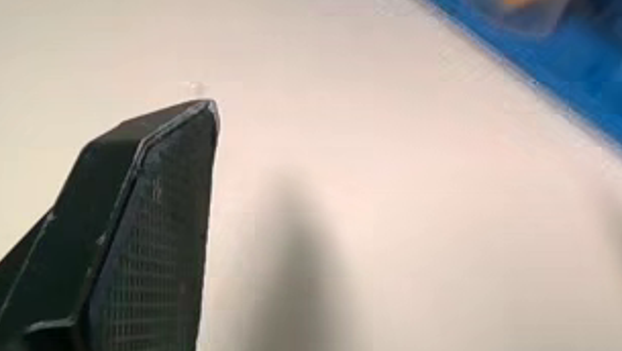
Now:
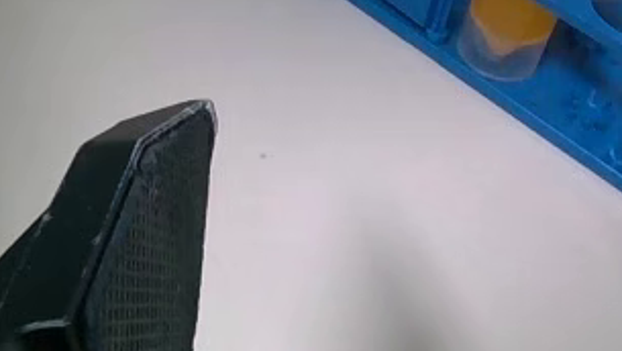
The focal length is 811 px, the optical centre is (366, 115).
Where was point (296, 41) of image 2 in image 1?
out of view
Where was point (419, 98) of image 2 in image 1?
[411, 45]
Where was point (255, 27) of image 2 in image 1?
out of view
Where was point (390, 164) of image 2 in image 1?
[370, 116]
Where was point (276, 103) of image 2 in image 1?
[229, 30]
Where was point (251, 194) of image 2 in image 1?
hidden
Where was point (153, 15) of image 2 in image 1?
out of view
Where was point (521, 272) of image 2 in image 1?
[533, 265]
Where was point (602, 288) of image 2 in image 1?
out of view
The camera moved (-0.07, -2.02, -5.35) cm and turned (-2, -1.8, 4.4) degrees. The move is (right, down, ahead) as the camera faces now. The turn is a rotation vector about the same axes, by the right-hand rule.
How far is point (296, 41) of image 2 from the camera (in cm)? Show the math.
In image 1: out of view, so can't triangulate
Depth by eye ≈ 26.0 cm
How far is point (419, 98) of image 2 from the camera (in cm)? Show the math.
In image 1: (411, 45)
Lens distortion: small
Without the rotation = (411, 45) rotated by (2, 1.8, -4.4) degrees = (430, 12)
Parallax in y = 12 − 98 = -86 px
Pixels from centre = 12 − 115 = -103 px
Depth = (focal length × move down − pixels from centre × move ahead) / parallax = (811 × (-2.02) − (-103) × (-5.35)) / (-86) = (-1638.22 − 551.05) / (-86) = -2189.27 / (-86) = 25.5 cm
